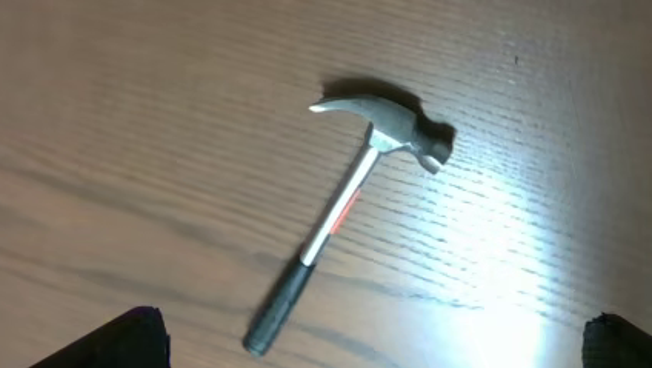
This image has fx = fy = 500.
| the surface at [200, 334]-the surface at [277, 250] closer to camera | the surface at [277, 250] |
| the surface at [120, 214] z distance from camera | 319mm |
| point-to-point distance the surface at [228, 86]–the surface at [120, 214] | 118mm |
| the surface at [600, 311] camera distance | 238mm |
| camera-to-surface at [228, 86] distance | 260mm |
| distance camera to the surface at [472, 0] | 204mm |
